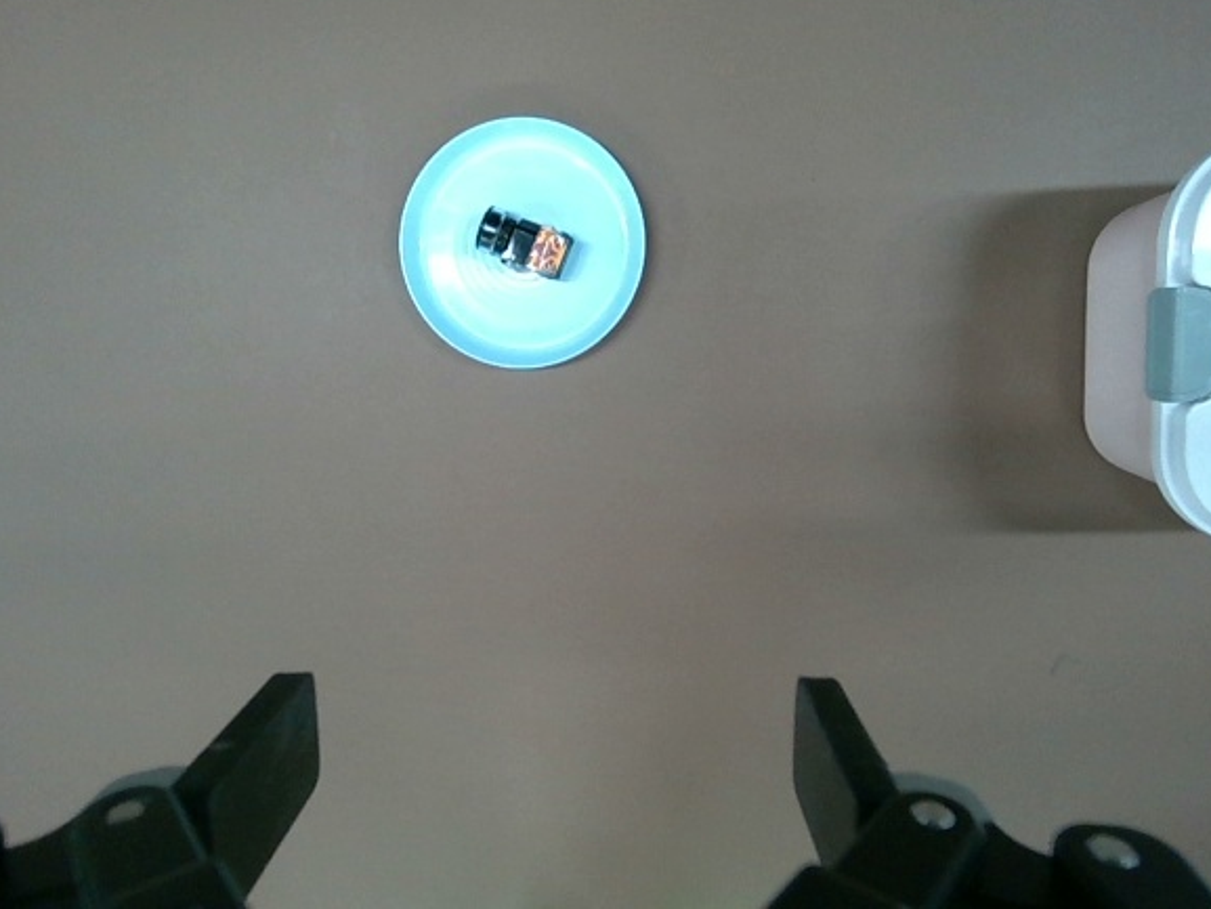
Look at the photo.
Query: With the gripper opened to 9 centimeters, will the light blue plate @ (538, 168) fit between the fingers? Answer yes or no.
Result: No.
